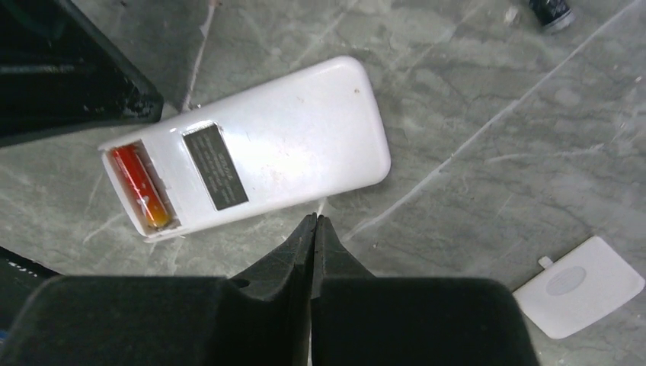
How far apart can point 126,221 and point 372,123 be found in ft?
0.487

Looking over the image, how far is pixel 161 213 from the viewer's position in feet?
0.541

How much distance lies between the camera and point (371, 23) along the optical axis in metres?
0.136

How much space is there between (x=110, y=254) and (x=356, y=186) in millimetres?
155

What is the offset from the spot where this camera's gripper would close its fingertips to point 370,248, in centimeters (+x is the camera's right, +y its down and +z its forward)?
(2.7, 1.5, 1.9)

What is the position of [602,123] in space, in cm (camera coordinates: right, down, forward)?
(11.4, -2.4, 13.6)

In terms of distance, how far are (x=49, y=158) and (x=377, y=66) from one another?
0.181 m

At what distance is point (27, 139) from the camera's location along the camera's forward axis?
0.107 meters

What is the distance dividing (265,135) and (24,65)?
0.079 m

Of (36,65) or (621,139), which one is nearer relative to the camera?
(36,65)

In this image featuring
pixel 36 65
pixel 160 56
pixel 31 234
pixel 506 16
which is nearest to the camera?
pixel 36 65

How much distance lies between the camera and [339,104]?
0.130m

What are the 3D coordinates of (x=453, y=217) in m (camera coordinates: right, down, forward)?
(0.059, 0.017, 0.157)

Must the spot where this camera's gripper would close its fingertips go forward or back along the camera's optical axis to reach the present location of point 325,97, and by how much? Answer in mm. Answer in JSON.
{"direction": "back", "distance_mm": 19}

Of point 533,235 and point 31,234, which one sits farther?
point 31,234

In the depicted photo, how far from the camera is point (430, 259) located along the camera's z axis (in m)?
0.165

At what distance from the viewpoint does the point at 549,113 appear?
13.7cm

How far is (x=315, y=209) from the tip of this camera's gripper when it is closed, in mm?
17

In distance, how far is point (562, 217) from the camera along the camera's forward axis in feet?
0.490

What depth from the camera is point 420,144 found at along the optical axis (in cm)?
14.9

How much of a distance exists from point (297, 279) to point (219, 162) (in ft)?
0.274

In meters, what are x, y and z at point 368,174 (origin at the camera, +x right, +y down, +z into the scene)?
(0.016, -0.003, 0.137)

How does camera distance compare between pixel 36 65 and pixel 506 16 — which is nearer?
pixel 36 65

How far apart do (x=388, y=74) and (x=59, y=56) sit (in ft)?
0.389

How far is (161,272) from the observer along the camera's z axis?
0.192m

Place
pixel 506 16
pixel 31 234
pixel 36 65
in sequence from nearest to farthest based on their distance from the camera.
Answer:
pixel 36 65
pixel 506 16
pixel 31 234

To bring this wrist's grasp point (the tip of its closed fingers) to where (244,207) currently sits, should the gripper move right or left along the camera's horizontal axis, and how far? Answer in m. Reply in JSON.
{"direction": "left", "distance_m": 0.033}
